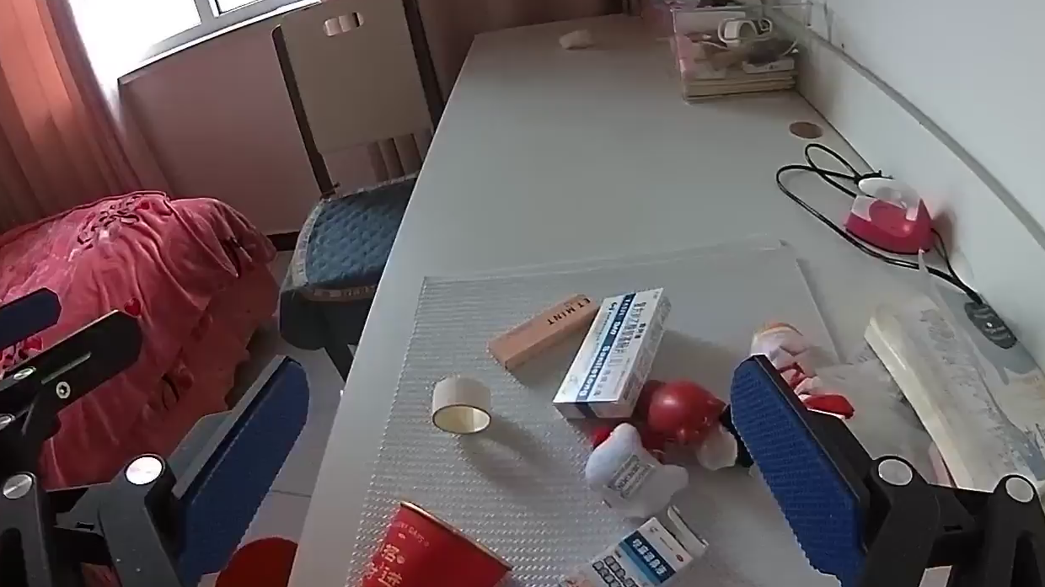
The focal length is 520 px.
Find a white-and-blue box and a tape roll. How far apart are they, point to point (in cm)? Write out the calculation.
White-and-blue box: at (613, 358), depth ≈ 34.7 cm
Tape roll: at (461, 404), depth ≈ 33.0 cm
Difference across the image ≈ 10.7 cm
Depth difference = 34.7 − 33.0 = 1.7 cm
Straight-line distance = √(difference across the image² + depth difference²) = √(10.7² + 1.7²) = 10.8 cm
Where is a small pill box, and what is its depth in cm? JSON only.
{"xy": [634, 568], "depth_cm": 22.7}
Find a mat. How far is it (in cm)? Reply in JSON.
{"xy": [693, 286], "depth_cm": 42.8}
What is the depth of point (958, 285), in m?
0.35
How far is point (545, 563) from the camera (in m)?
0.26
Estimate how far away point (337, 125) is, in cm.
124.5
